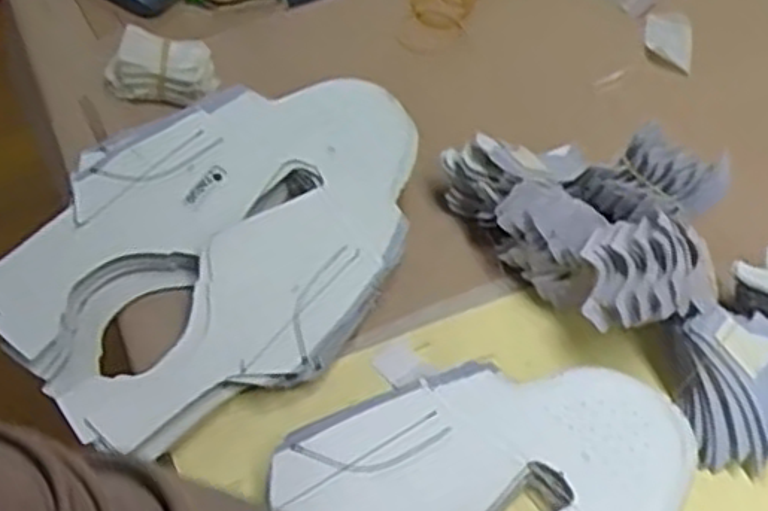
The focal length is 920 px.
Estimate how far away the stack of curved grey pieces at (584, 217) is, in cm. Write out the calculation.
Endpoints: (443, 194), (724, 194)
Real size: about 16.7 cm
Apparent size = 724 - 443 = 281 px
Distance = focal length * real size / apparent size = 920 * 16.7 / 281 = 54.7 cm
